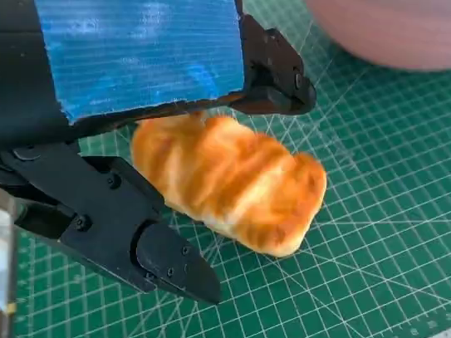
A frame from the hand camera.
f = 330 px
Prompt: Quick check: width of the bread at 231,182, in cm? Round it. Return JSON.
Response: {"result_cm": 5}

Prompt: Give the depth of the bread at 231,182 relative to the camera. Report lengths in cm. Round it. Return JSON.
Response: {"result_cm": 16}

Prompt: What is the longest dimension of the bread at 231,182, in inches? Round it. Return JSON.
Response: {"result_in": 4}

